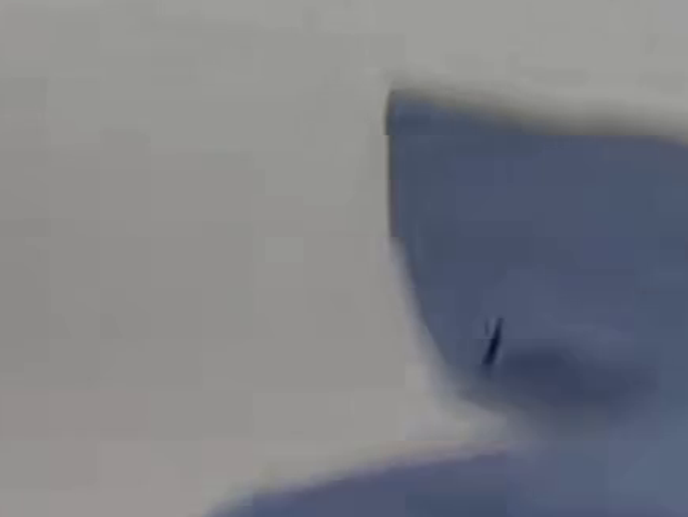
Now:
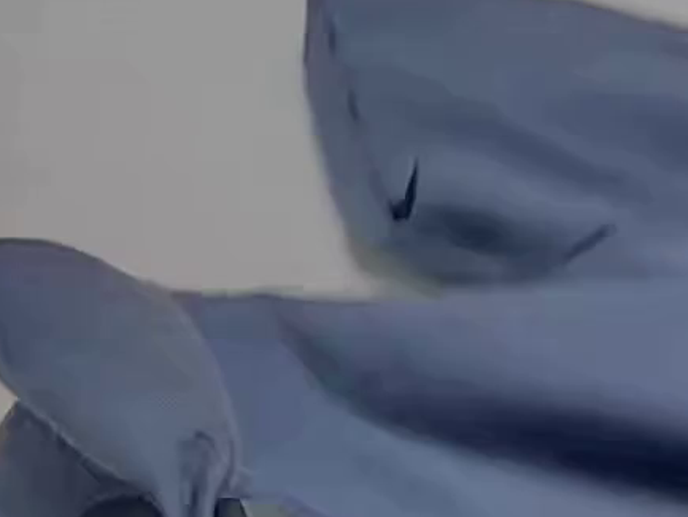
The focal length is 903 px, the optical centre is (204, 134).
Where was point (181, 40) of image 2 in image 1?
[269, 194]
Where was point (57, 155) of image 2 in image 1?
[169, 312]
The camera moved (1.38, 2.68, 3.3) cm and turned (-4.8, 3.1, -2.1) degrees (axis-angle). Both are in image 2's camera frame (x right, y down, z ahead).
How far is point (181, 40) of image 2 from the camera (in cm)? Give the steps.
Match in image 1: (269, 194)
Lens distortion: small
With the camera's turn undone = (269, 194) rotated by (4.8, -3.1, 2.1) degrees = (219, 120)
Shift in y = 120 - 40 = 80 px
Pixels from centre = 120 - 134 = -14 px
Depth = (focal length * move down - pixels from centre * move ahead) / shift = (903 * 2.68 - (-14) * 3.3) / 80 = (2420.04 - (-46.2)) / 80 = 2466.24 / 80 = 30.8 cm
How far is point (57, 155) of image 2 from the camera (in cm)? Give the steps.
Match in image 1: (169, 312)
Lens distortion: small
With the camera's turn undone = (169, 312) rotated by (4.8, -3.1, 2.1) degrees = (116, 233)
Shift in y = 233 - 155 = 78 px
Pixels from centre = 233 - 134 = 99 px
Depth = (focal length * move down - pixels from centre * move ahead) / shift = (903 * 2.68 - 99 * 3.3) / 78 = (2420.04 - 326.7) / 78 = 2093.34 / 78 = 26.8 cm
